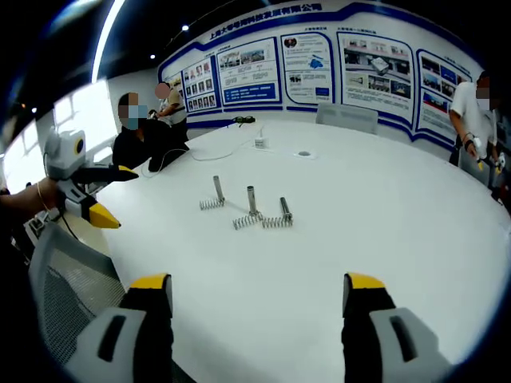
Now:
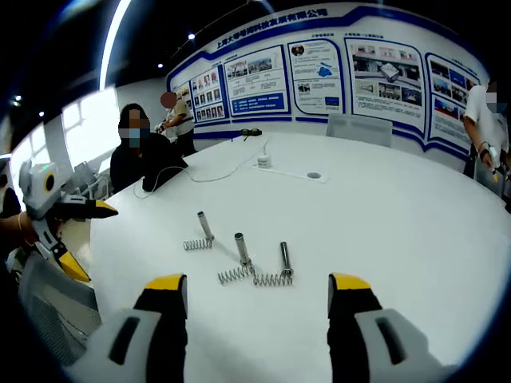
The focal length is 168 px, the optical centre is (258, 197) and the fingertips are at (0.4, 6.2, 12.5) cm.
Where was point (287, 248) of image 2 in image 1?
[285, 201]
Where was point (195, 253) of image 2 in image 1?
[210, 210]
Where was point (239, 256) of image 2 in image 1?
[249, 208]
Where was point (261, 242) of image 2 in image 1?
[265, 200]
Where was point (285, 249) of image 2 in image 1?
[284, 202]
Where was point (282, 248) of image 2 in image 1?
[281, 202]
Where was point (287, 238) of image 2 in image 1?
[285, 194]
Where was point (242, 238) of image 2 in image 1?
[252, 190]
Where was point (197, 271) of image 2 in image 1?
[213, 224]
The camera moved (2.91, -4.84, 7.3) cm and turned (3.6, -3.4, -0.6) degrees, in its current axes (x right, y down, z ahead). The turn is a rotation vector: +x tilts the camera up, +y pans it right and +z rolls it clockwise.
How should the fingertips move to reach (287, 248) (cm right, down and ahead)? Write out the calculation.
Same point in image 1: (285, 201)
Lens distortion: small
With the camera's turn undone = (285, 201) rotated by (-3.6, 3.4, 0.6) degrees = (295, 212)
Parallax in y = 212 - 248 = -36 px
Pixels from centre = 212 - 197 = 15 px
Depth = (focal length * move down - pixels from centre * move ahead) / parallax = (168 * (-4.84) - 15 * 7.3) / (-36) = (-813.12 - 109.5) / (-36) = -922.62 / (-36) = 25.6 cm
Right of the camera ~ 4.6 cm
Down from the camera ~ 8.1 cm
From the fingertips = (right, down, depth) - fingertips = (4.6, 8.1, 25.6) - (0.4, 6.2, 12.5) = (4.2, 1.9, 13.1) cm
Between the fingers? no
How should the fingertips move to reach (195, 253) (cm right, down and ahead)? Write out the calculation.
Same point in image 1: (210, 210)
Lens distortion: too large to triangulate
Depth ~ 26.3 cm
Right of the camera ~ -10.9 cm
Down from the camera ~ 9.6 cm
From the fingertips = (right, down, depth) - fingertips = (-10.9, 9.6, 26.3) - (0.4, 6.2, 12.5) = (-11.3, 3.4, 13.8) cm
Between the fingers? no
